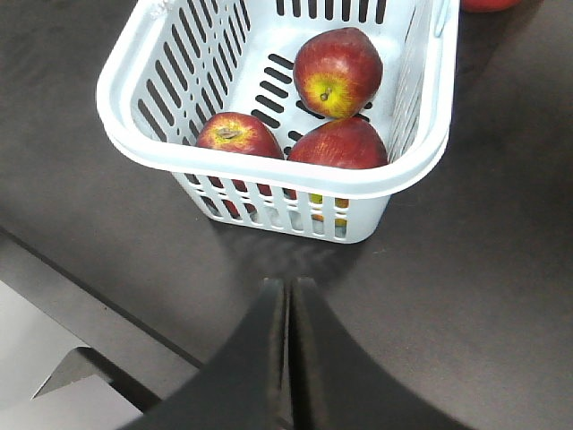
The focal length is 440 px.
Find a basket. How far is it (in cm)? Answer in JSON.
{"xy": [190, 60], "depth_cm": 34.4}
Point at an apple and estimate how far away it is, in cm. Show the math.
Position in the image: (338, 67)
Opposite edges: (318, 34), (358, 112)
Size in the image = √((358 − 318)² + (112 − 34)²) = 88 px
True size ≈ 7.1 cm
Depth = focal length × true size / size in the image = 440 × 7.1 / 88 = 35.5 cm
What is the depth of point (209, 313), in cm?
34.6
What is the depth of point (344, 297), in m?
0.35
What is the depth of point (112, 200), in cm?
40.1
